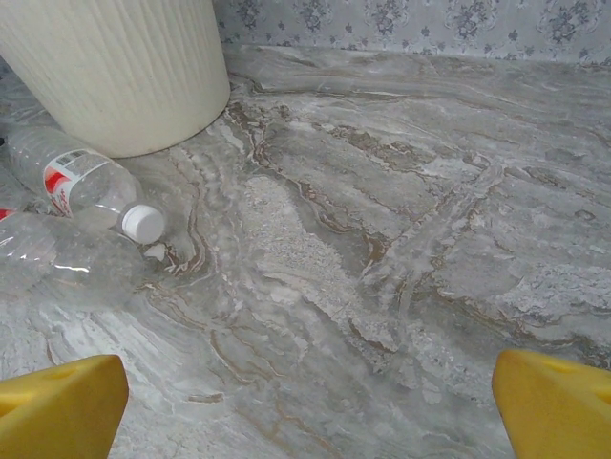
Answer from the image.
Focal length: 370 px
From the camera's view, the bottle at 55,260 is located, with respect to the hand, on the left.
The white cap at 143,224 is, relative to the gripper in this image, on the left.
